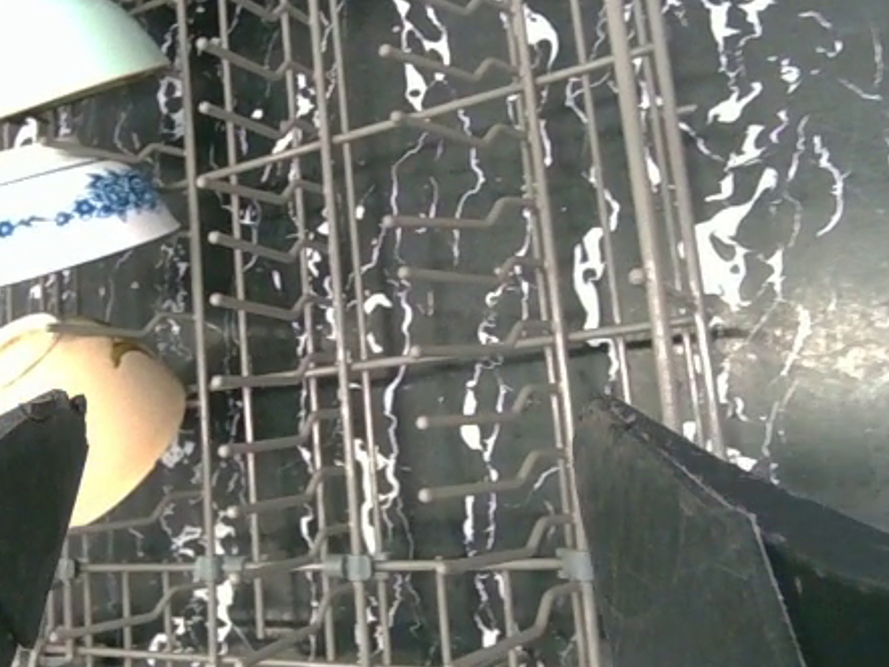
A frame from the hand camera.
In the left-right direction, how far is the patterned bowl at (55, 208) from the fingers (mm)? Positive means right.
-127
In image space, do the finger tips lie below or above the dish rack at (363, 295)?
below
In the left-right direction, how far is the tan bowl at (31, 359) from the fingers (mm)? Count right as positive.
-137
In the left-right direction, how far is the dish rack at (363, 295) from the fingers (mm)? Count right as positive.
8
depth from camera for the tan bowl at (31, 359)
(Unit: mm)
380
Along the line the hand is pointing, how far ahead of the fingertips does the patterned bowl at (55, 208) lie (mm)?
199
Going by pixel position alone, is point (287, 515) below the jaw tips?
yes
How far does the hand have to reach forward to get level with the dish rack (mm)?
208
